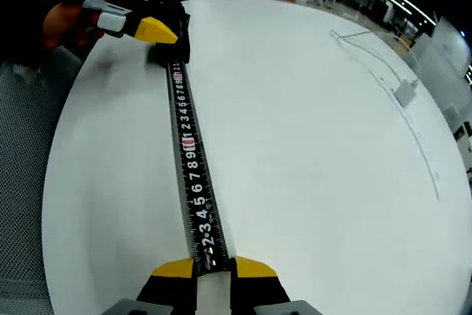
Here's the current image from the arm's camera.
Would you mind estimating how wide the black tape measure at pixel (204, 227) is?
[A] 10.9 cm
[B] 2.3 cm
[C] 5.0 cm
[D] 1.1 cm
[B] 2.3 cm

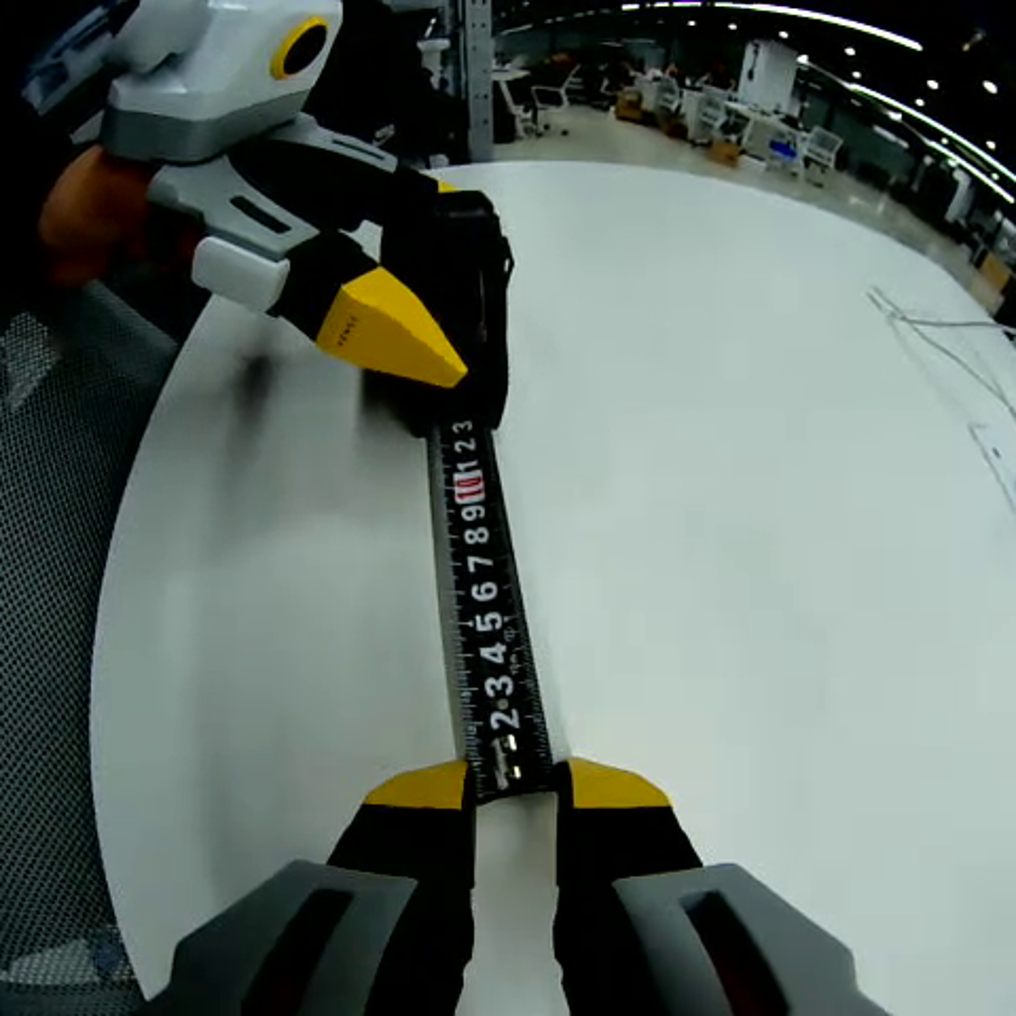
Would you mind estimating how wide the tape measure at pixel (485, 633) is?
2.3 cm.

